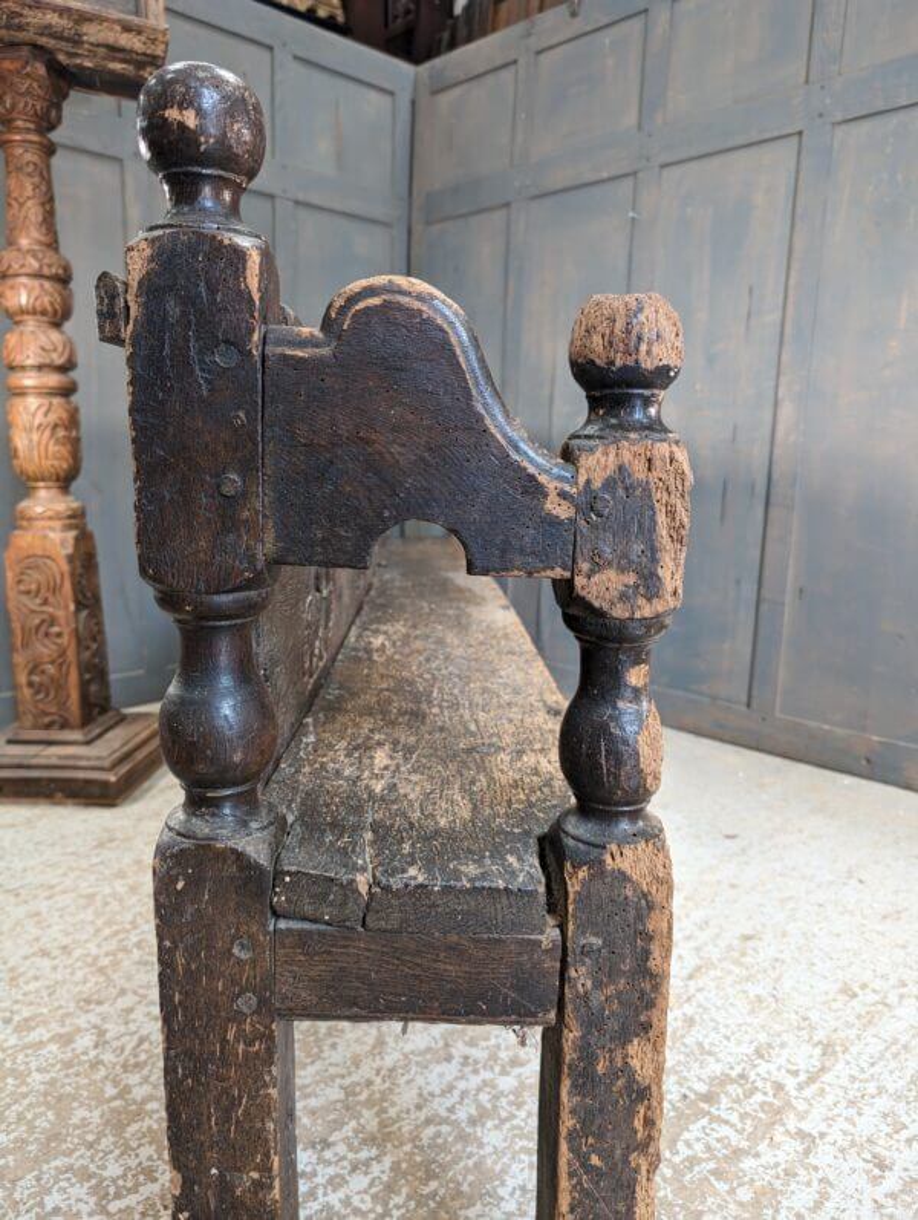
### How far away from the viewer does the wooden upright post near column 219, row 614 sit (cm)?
About 58.4cm from the camera.

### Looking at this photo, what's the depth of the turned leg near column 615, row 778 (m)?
Maybe 0.602m.

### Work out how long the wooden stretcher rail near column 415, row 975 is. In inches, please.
Probably 6.1in.

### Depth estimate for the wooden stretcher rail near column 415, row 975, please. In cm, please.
Roughly 62.4cm.

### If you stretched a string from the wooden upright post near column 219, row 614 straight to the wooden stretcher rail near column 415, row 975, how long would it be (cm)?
That's roughly 22.8cm.

